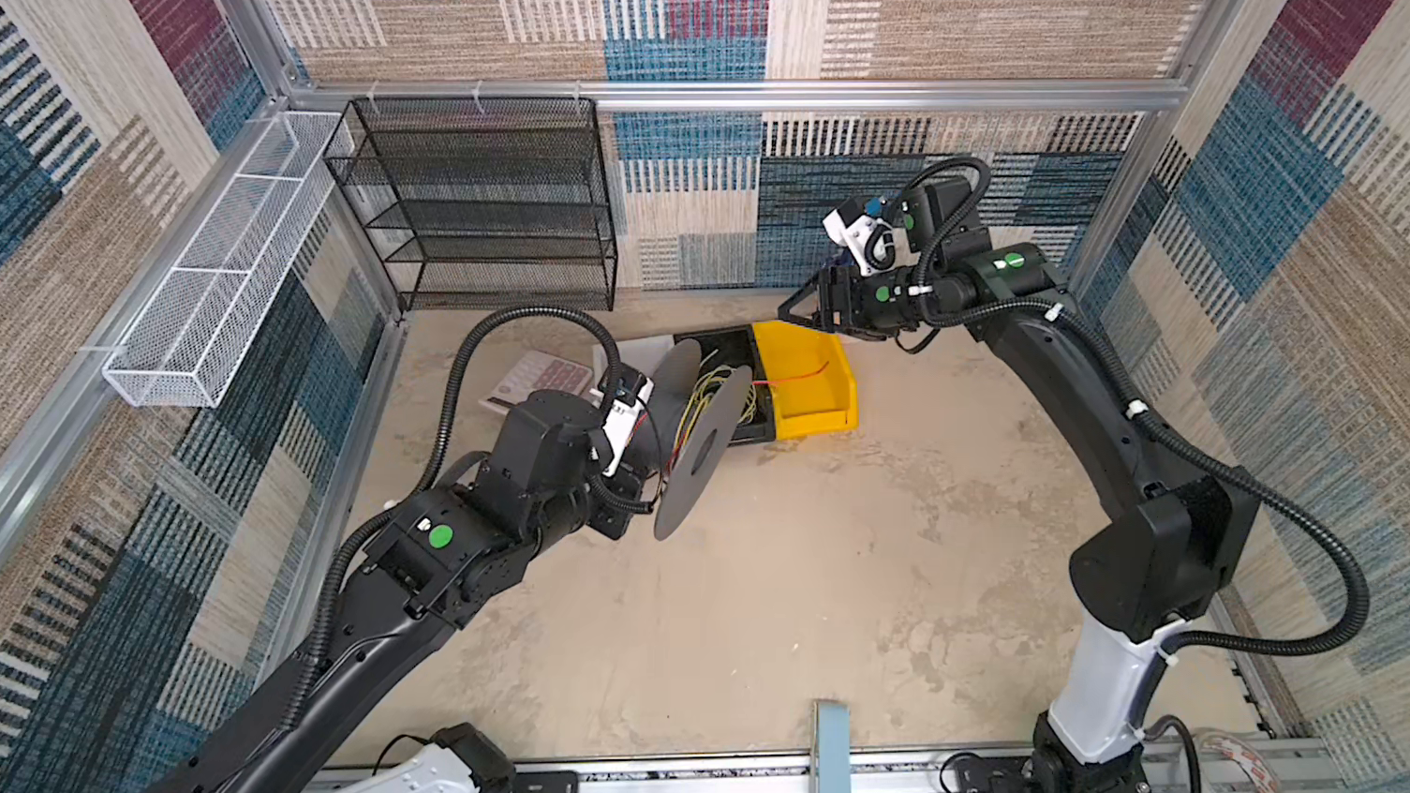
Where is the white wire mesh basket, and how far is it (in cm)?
(186, 344), 71.5 cm
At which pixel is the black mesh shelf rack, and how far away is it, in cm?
(478, 195), 112.2 cm
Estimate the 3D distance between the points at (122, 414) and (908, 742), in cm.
88.1
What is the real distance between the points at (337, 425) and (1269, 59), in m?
1.341
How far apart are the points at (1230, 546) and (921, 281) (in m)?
0.299
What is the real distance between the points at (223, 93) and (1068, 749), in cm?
115.5
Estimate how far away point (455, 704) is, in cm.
81.5
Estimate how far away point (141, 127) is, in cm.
72.4
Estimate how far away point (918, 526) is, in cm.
95.7
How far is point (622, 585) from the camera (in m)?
0.909
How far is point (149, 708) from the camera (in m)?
0.708
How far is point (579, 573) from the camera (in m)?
0.921
